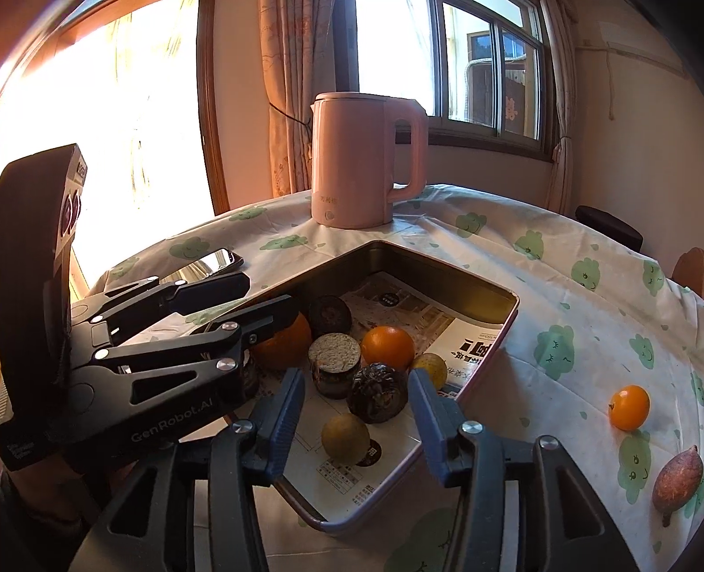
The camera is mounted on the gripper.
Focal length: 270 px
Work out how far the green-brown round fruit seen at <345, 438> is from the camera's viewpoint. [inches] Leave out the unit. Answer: 4.6
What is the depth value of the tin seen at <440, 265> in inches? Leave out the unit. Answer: 8.8
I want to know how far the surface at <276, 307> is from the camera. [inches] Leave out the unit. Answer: 5.4
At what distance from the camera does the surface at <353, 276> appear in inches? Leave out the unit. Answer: 10.3
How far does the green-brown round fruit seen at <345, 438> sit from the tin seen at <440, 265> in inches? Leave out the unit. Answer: 6.4
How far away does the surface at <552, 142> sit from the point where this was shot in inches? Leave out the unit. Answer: 58.6
